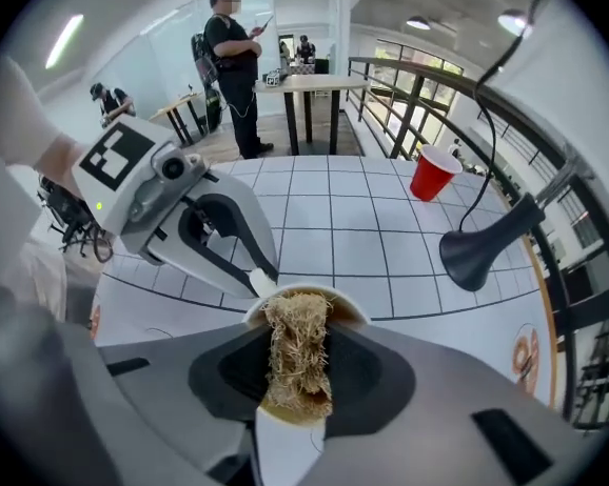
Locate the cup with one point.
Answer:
[340, 308]

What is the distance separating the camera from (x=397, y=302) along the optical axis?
0.167 meters

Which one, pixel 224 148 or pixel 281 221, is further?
pixel 224 148

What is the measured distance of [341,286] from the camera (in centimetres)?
18.4

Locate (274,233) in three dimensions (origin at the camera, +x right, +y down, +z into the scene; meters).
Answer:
(-0.044, -0.015, 0.230)

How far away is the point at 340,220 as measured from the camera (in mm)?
230

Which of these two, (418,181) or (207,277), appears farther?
(418,181)

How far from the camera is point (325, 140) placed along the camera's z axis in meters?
1.788

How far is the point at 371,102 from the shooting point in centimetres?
203.4

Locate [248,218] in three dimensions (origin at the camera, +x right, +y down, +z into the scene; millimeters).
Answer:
(-47, -21, 128)

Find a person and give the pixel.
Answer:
[233,63]

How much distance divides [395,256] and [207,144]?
9.238 ft

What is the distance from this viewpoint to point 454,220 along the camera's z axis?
0.707 ft

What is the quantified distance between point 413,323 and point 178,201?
0.891 ft

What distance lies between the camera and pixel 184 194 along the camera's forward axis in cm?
11.6

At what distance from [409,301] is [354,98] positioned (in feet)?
11.421

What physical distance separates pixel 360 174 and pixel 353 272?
0.196 metres

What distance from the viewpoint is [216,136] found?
207.1 cm

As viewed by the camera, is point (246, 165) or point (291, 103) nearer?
point (246, 165)
